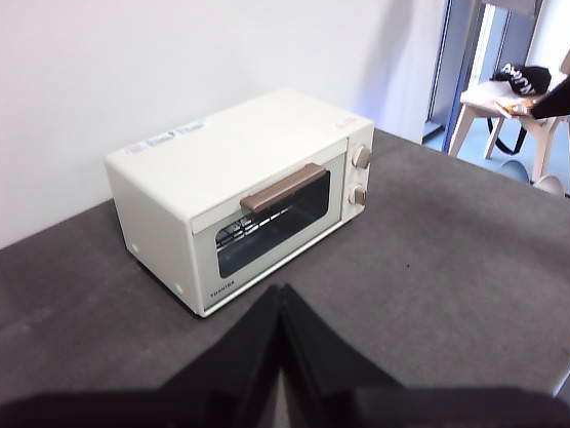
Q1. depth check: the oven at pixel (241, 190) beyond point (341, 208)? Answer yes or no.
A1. No.

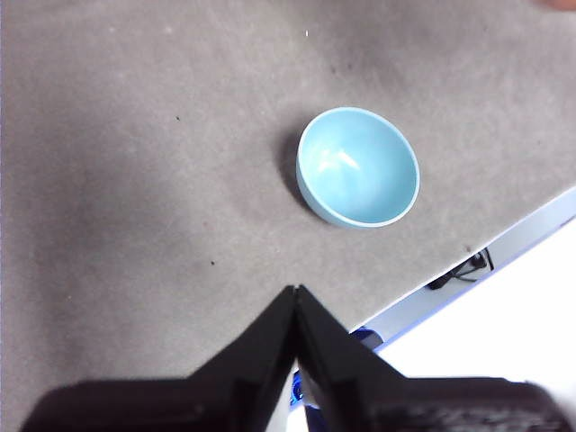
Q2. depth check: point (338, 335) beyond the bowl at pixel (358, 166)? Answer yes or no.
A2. No.

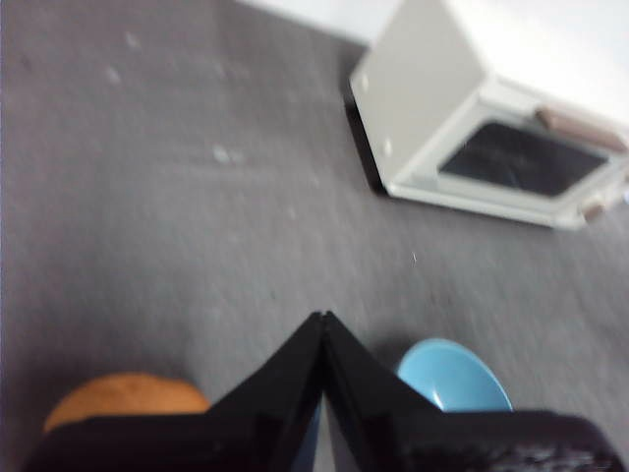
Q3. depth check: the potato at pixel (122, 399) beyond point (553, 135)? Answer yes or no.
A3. No.

